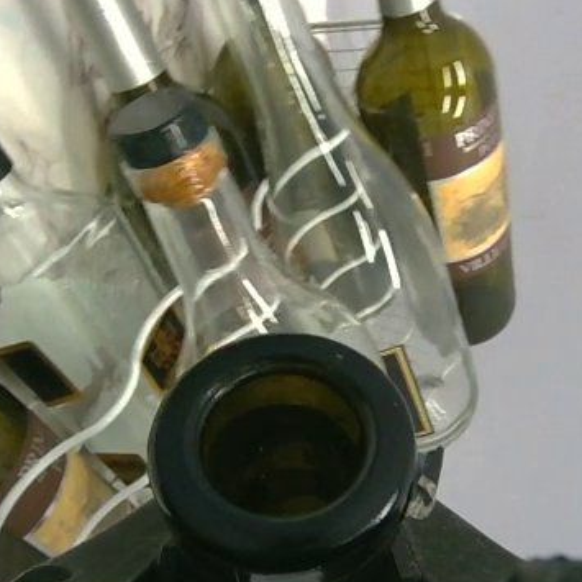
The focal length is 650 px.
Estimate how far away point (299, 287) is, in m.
0.26
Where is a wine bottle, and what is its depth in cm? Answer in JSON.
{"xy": [428, 99], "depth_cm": 31.6}
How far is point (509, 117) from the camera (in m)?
0.46
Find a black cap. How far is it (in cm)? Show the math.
Position in the image: (161, 125)
Opposite edges: (121, 150), (198, 104)
Apparent span = sqrt((198 - 121)^2 + (150 - 104)^2) = 90 px
Physical span ≈ 2.6 cm
Distance = focal length * physical span / apparent span = 650 * 2.6 / 90 = 18.8 cm
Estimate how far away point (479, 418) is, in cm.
56.0
